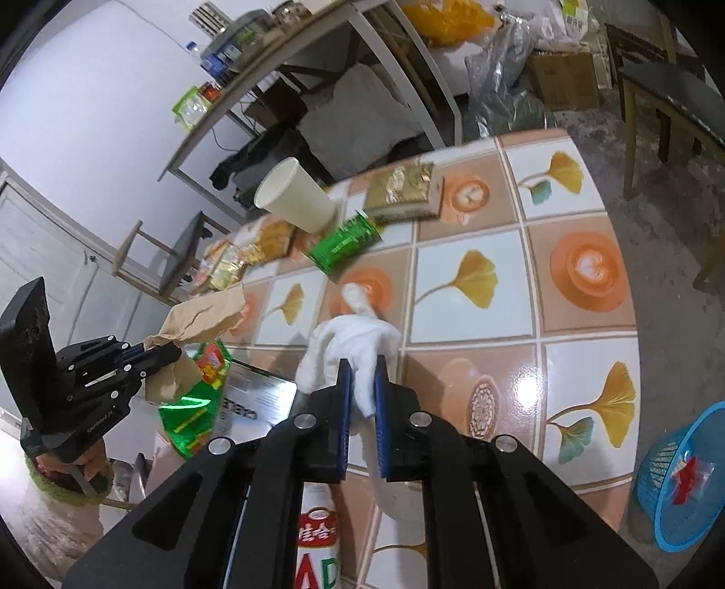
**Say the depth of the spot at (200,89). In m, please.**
The depth is 0.790 m.

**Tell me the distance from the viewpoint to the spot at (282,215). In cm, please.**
Depth: 31.4 cm.

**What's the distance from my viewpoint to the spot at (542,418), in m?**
About 0.128 m from the camera.

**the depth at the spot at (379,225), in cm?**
About 28.7 cm from the camera.

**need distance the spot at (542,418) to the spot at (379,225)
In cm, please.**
About 23.4 cm, straight-line.

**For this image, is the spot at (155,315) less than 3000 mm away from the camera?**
Yes.

